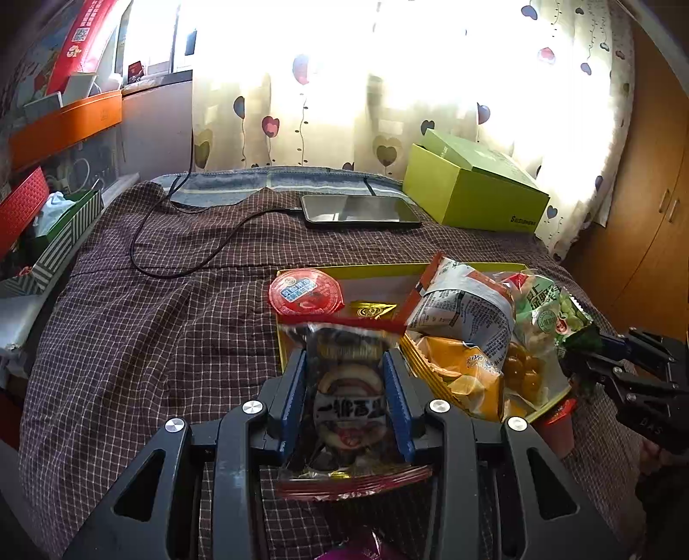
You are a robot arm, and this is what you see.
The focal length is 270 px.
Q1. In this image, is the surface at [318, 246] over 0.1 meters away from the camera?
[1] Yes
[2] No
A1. 1

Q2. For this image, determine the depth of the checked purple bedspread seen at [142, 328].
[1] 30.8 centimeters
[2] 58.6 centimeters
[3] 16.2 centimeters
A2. 3

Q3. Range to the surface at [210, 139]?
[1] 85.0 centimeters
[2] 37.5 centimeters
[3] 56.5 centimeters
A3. 2

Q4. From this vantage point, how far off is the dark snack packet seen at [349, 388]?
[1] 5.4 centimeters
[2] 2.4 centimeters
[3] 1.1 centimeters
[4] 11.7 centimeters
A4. 4

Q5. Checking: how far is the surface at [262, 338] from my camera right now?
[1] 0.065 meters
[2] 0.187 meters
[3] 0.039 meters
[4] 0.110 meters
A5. 2

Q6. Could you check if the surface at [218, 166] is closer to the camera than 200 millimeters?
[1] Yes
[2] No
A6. 2

